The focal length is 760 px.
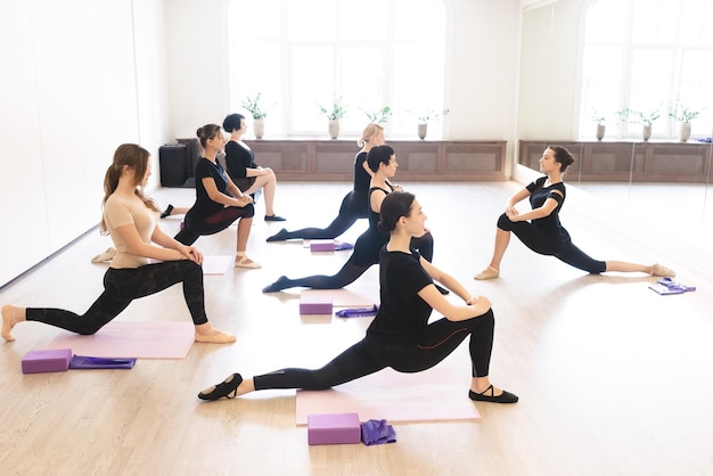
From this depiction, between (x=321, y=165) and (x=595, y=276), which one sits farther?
(x=321, y=165)

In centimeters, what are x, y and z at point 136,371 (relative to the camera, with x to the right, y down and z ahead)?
(-106, 65, 369)

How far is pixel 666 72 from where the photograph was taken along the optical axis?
20.3ft

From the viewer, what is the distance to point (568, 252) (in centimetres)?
541

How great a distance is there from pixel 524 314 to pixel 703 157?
2140 millimetres

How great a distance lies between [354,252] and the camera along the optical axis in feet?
15.7

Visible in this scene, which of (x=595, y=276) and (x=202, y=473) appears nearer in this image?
(x=202, y=473)

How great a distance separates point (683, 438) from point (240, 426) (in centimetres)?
178

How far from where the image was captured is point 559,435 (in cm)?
306

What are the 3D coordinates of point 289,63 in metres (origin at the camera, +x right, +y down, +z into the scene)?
(-0.93, -2.44, 10.66)

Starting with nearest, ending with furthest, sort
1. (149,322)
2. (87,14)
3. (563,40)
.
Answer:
(149,322) < (87,14) < (563,40)

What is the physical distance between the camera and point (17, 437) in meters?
3.02

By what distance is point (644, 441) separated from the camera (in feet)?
9.91

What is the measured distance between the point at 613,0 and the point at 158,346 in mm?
5529

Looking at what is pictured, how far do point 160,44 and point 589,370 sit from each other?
25.5 feet

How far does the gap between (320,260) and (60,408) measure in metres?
2.97

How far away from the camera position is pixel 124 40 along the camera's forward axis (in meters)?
8.22

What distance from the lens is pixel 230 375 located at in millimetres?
3428

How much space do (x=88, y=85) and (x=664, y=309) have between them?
16.8ft

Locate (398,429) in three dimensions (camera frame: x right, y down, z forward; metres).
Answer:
(0.17, 0.78, 3.11)

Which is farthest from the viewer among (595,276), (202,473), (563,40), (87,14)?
(563,40)

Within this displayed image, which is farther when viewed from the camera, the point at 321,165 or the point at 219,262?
the point at 321,165

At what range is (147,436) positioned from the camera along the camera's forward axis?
3.04m
